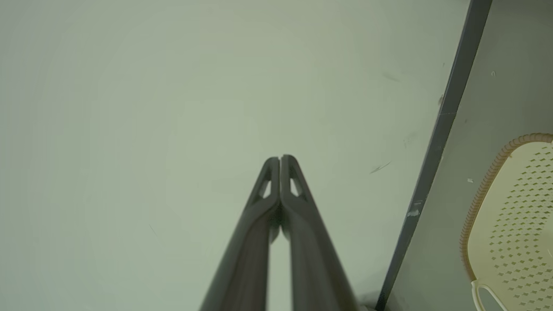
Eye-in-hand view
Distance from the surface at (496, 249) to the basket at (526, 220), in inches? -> It comes to 2.6 inches.
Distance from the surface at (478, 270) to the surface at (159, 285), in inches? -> It comes to 35.1 inches.
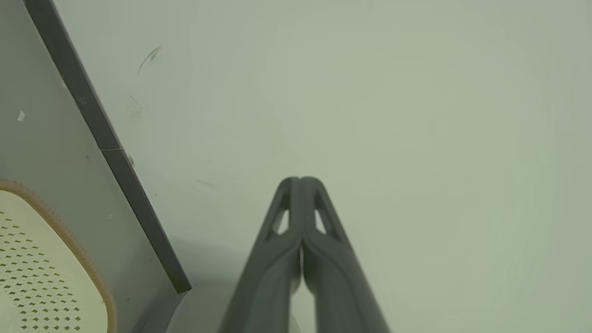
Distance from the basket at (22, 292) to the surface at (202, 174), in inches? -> It comes to 12.2 inches.
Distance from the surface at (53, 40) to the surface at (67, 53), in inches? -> It comes to 1.1 inches.
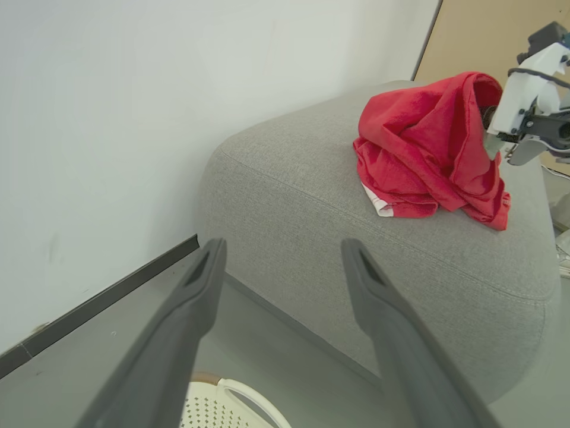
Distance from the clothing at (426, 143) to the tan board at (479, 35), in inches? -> It comes to 58.8 inches.
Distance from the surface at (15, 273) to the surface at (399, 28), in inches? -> It comes to 53.6 inches.
